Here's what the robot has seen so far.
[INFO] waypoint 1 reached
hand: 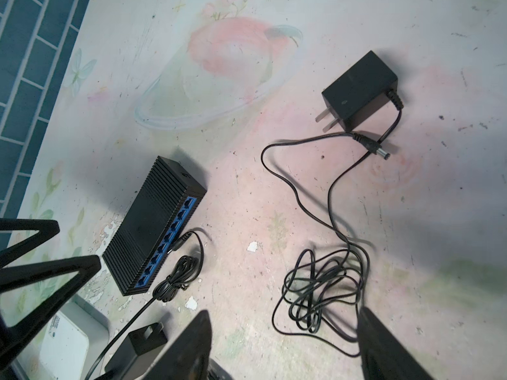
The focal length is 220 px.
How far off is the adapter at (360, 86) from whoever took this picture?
0.174 m
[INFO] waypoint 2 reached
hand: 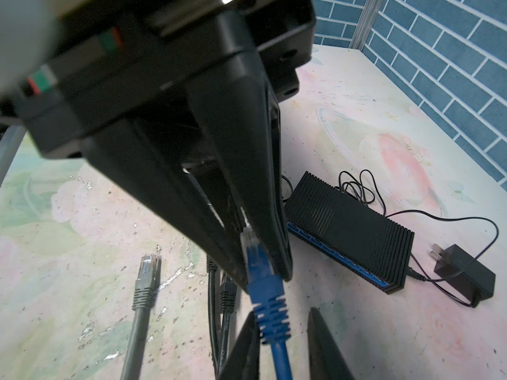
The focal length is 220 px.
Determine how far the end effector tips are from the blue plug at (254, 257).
0.028 m
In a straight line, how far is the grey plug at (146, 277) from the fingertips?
0.147 m
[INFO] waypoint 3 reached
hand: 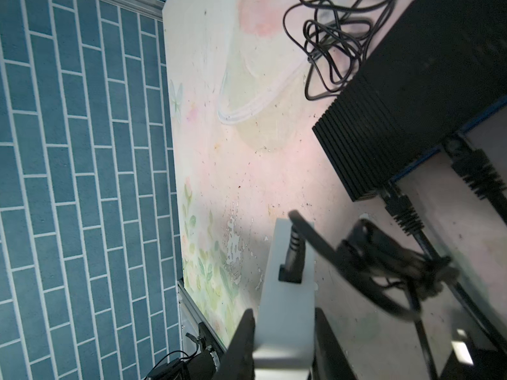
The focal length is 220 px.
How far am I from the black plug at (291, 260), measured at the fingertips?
0.027 m
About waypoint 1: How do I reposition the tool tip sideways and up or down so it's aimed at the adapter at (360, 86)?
0.066 m right, 0.082 m up
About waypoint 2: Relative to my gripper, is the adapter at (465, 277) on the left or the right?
Right
